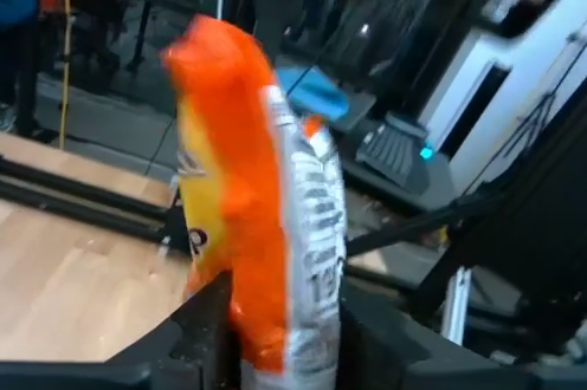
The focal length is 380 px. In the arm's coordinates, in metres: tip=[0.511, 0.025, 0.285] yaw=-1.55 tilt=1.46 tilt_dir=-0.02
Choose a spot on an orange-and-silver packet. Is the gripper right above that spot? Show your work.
Orange-and-silver packet: pixel (263, 319)
Going straight down, the gripper lands at: (273, 283)
Offset right in the picture: about -0.007 m
Offset up in the picture: about -0.024 m
Picture right, in the arm's axes = (cos(yaw), sin(yaw)) = (cos(-1.55), sin(-1.55)) = (0.021, -1.000)
Picture up, in the arm's axes = (-sin(yaw), cos(yaw)) = (1.000, 0.021)
Move = offset right * picture right + offset up * picture up = -0.007 * (0.021, -1.000) + (-0.024) * (1.000, 0.021) = (-0.024, 0.006) m
Goal = tip + move = (0.511, 0.025) + (-0.024, 0.006) = (0.487, 0.031) m
Distance to move = sqrt((-0.024)^2 + 0.006^2) = 0.025 m
Lined up (within 0.02 m)? 0.025 >= 0.02, so no
